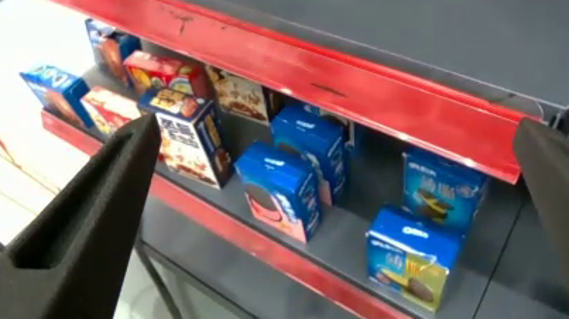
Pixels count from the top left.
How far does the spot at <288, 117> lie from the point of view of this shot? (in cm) Maybe 63.9cm.
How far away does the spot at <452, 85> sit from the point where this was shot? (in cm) Estimated at 26.8cm.
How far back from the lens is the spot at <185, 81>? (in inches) 30.4in or so.
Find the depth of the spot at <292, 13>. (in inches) It's roughly 12.7in from the lens.
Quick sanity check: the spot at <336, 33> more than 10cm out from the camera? yes
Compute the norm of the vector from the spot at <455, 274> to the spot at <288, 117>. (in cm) approx 30.8cm
